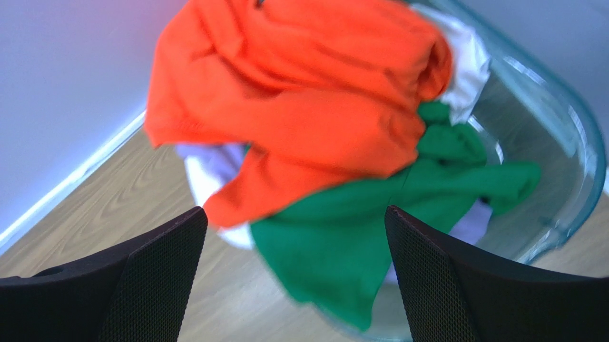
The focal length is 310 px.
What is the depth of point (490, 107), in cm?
29.9
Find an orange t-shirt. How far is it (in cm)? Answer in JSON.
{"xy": [307, 93], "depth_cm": 23.3}
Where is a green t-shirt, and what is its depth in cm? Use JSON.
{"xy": [335, 242], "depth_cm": 23.4}
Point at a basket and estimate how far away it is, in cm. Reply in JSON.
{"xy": [572, 142], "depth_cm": 27.3}
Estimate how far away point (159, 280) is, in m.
0.10
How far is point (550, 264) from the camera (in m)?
0.28
